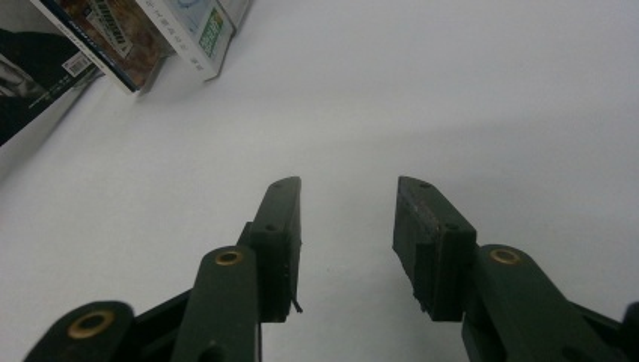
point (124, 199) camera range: 22 cm
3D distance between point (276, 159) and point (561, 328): 15 cm
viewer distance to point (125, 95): 30 cm
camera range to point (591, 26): 15 cm
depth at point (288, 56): 23 cm
